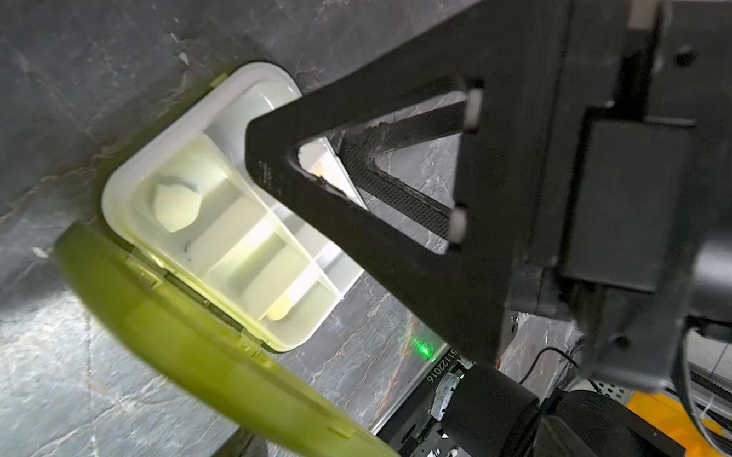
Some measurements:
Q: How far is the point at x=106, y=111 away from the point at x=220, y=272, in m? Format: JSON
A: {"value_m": 0.052}
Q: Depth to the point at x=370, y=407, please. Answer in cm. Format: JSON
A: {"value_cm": 23.7}
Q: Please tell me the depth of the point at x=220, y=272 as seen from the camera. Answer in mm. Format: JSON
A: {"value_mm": 124}
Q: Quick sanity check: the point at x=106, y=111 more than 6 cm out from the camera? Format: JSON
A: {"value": true}
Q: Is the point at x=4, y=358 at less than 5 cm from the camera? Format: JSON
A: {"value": false}
